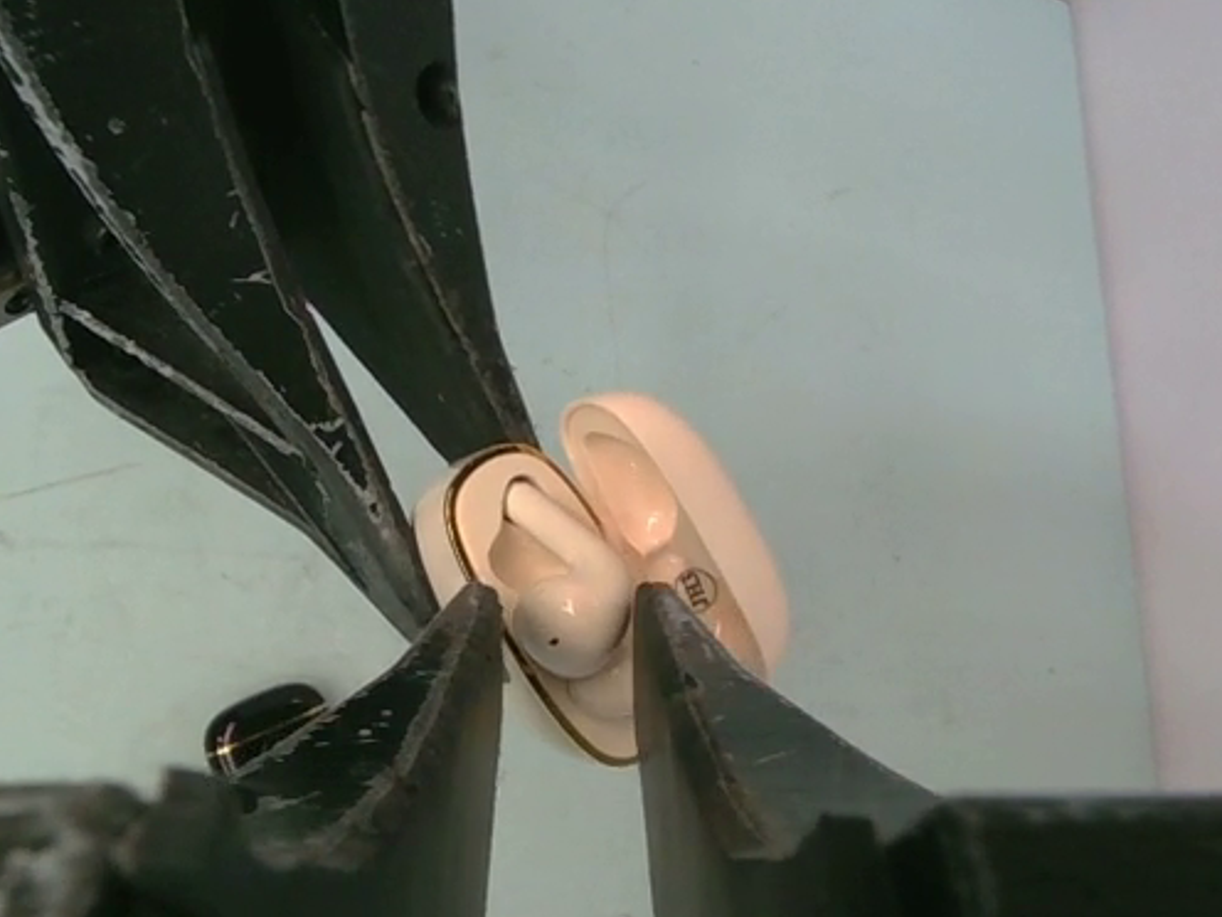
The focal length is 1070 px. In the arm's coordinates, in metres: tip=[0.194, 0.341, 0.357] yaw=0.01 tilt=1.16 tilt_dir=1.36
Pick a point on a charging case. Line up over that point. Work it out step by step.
Charging case: at (649, 494)
Where the gripper would land: (552, 602)
Error right in the image ≈ 0.012 m
Error up in the image ≈ 0.016 m
Image right, in the arm's axes = (cos(yaw), sin(yaw)) = (cos(0.01), sin(0.01)) = (1.000, 0.010)
Image up, in the arm's axes = (-sin(yaw), cos(yaw)) = (-0.010, 1.000)
Move = error right × image right + error up × image up = 0.012 × (1.000, 0.010) + 0.016 × (-0.010, 1.000) = (0.012, 0.016) m
New position = tip + move = (0.194, 0.341) + (0.012, 0.016) = (0.206, 0.357) m
Distance to move = √(0.012² + 0.016²) = 0.02000 m
Lined up already (within 0.02 m)? 0.02000 ≥ 0.02, so no
